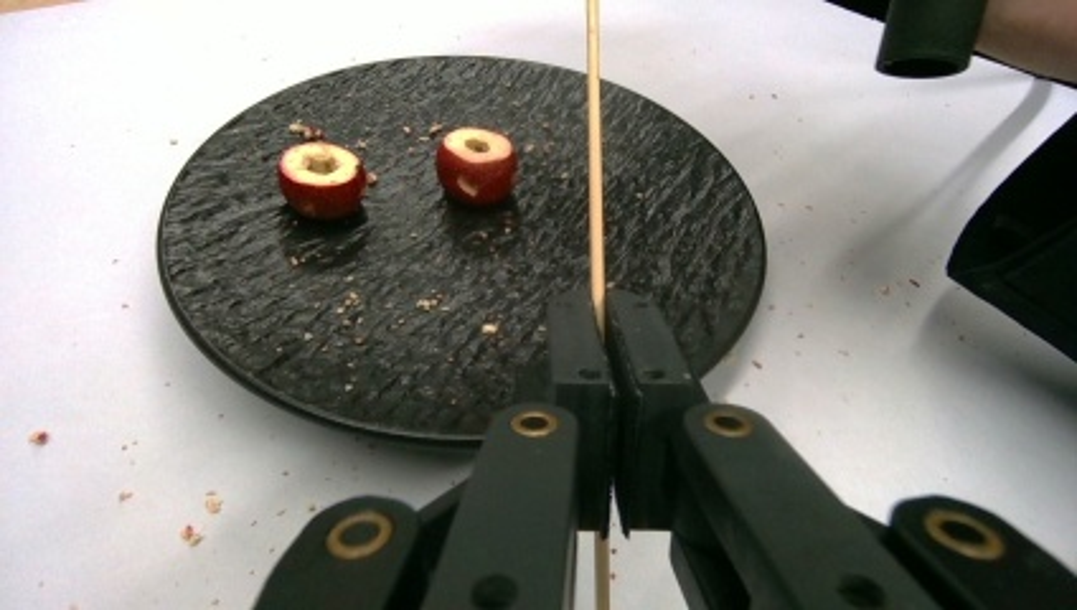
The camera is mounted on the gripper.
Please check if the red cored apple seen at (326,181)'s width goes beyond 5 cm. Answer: no
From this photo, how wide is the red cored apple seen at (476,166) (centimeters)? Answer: I'd estimate 3.0 cm.
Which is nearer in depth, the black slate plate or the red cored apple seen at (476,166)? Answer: the black slate plate
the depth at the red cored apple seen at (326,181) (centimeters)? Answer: Close to 18.8 cm.
